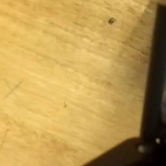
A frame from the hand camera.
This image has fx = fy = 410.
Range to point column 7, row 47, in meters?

0.273 m.

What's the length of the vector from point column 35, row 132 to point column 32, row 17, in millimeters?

80 mm.

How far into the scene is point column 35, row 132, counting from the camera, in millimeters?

289 mm.

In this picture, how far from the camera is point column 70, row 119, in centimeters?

28.0 cm.

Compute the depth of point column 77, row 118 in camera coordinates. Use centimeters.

27.9 cm.

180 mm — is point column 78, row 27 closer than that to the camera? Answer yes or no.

No.

